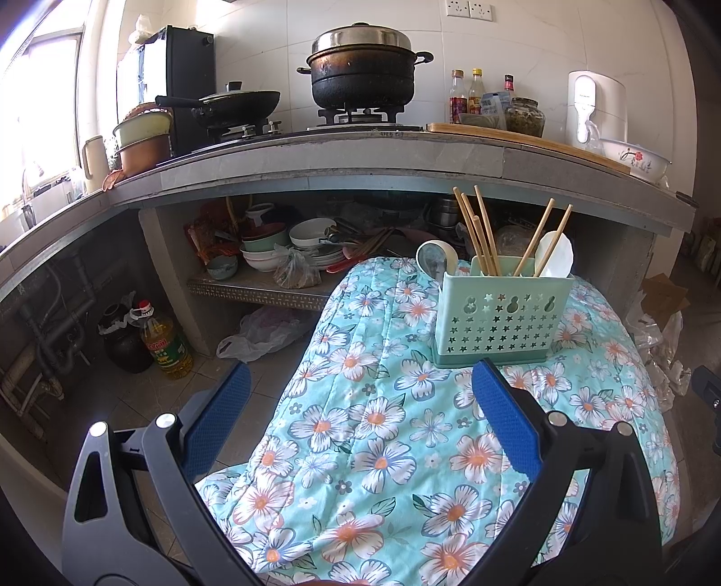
- Estimate depth: pixel (x=591, y=337). Round it.
- 14 inches
- Q: distance between pixel (x=591, y=337) and pixel (x=368, y=87)? Round it.
- 27 inches
- Please verify whether the lens is less than 25 inches from pixel (x=411, y=172). Answer yes or no.
- yes
- Please tell me the depth of pixel (x=368, y=87) as seen from the camera. Round it.
- 20 inches
- Compare the depth of pixel (x=515, y=347) and pixel (x=220, y=156). Which is farther?
- pixel (x=220, y=156)
- Of pixel (x=540, y=262) and pixel (x=573, y=218), which has the smaller depth?
- pixel (x=540, y=262)
- How far would I have to move to get from pixel (x=573, y=218) to pixel (x=515, y=347) in a straight line? Round it.
- 26 inches
